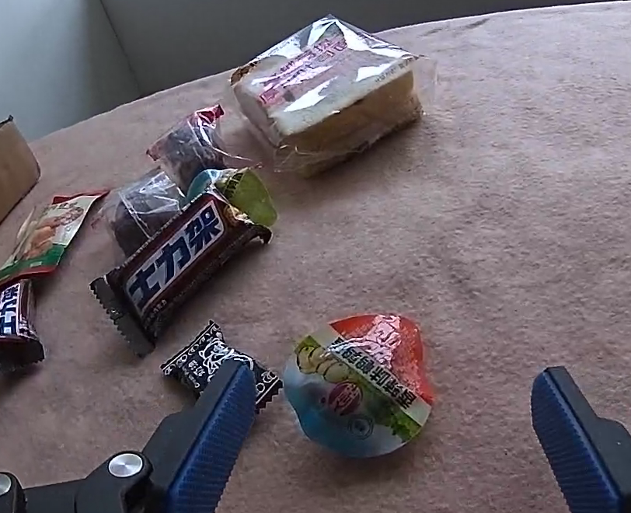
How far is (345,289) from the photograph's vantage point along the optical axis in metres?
0.178

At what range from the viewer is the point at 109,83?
0.841 meters

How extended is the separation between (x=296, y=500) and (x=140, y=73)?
971 mm

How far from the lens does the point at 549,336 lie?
135 millimetres

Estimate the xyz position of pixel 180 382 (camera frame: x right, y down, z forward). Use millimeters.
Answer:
(-52, 47, 173)

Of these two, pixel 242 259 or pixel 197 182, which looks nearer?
pixel 242 259

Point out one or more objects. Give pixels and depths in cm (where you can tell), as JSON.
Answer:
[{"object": "small black candy", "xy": [213, 359]}, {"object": "round jelly cup", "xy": [362, 384], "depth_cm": 12.8}, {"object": "brown chocolate bar", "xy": [185, 270], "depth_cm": 19.6}]

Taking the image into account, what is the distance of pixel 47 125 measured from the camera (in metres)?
0.691

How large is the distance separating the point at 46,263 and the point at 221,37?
711 millimetres

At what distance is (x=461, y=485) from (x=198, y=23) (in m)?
0.903

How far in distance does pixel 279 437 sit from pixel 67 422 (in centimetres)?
10.2

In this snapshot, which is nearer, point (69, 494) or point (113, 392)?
point (69, 494)

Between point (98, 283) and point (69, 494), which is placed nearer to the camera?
point (69, 494)

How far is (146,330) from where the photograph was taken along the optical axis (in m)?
0.192

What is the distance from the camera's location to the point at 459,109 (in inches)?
9.86

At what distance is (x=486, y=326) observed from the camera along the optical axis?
14.6cm

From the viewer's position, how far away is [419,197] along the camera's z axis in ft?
0.672

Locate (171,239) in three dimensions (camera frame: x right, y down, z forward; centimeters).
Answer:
(-6.2, -0.7, 19.9)
